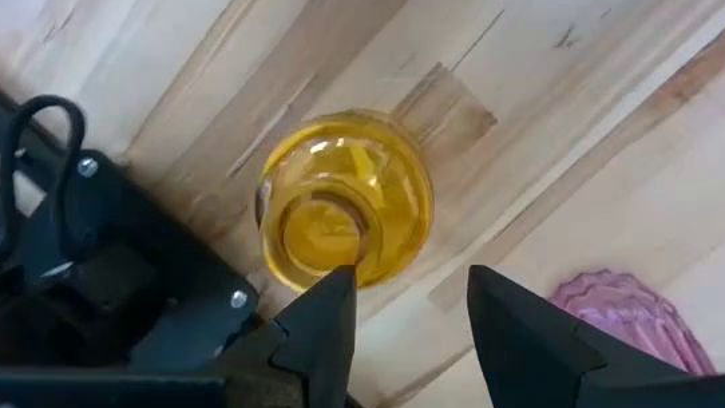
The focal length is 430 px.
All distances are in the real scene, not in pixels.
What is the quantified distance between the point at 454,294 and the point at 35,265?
231mm

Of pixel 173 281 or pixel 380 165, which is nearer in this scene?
pixel 380 165

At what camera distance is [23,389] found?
3.5 centimetres

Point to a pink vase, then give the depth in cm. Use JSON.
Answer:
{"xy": [630, 320], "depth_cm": 20.8}

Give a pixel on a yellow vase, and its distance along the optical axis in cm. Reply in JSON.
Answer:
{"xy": [345, 213], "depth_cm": 14.9}

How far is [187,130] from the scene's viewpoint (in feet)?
0.80

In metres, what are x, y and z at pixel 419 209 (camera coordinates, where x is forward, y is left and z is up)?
(0.158, -0.021, -0.002)

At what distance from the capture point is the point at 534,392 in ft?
0.23

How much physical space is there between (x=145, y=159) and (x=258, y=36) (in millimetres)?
96

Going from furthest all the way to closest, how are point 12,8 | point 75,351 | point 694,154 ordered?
point 12,8, point 694,154, point 75,351

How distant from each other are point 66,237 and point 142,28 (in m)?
0.12

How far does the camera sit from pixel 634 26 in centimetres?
20.5

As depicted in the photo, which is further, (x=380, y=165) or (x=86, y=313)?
(x=86, y=313)

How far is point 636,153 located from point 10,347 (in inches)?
10.82

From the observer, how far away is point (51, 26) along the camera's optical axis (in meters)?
0.24

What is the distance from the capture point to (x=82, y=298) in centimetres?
19.6

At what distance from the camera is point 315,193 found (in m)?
0.15

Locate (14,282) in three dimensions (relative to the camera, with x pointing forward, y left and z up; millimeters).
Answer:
(169, 133, -30)

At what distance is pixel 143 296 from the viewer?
216 mm
